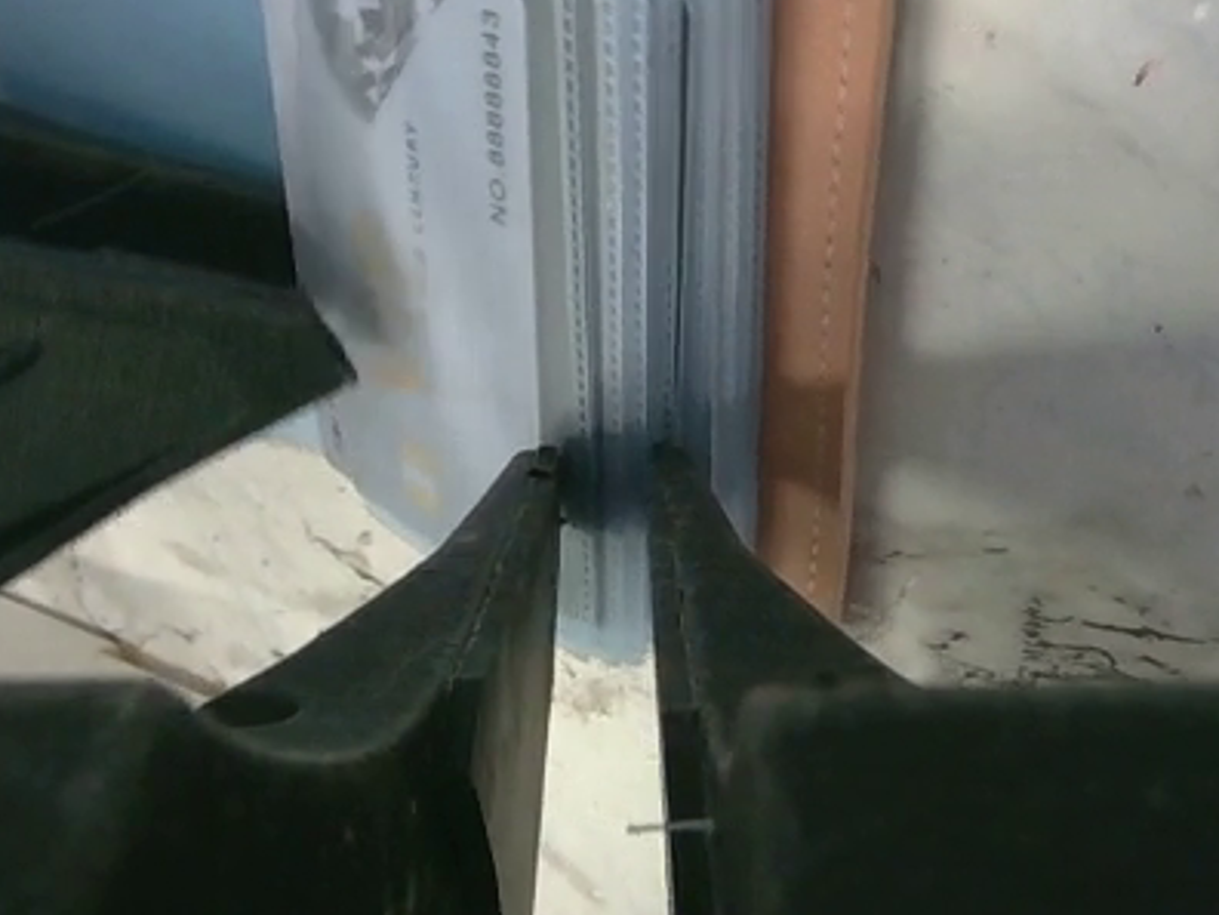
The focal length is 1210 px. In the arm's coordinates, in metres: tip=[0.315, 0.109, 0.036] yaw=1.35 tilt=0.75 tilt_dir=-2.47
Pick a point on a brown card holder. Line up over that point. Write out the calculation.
Brown card holder: at (838, 124)
Spot straight below the gripper: (609, 475)
Offset right in the picture ~ 0.020 m
Offset up in the picture ~ 0.042 m
Picture right, in the arm's axes = (cos(yaw), sin(yaw)) = (cos(1.35), sin(1.35)) = (0.219, 0.976)
Picture up, in the arm's axes = (-sin(yaw), cos(yaw)) = (-0.976, 0.219)
Move = offset right * picture right + offset up * picture up = 0.020 * (0.219, 0.976) + 0.042 * (-0.976, 0.219) = (-0.037, 0.029) m
Goal = tip + move = (0.315, 0.109) + (-0.037, 0.029) = (0.278, 0.138) m
Length of the move = sqrt((-0.037)**2 + 0.029**2) = 0.047 m
Already lined up (within 0.02 m)? 0.047 >= 0.02, so no
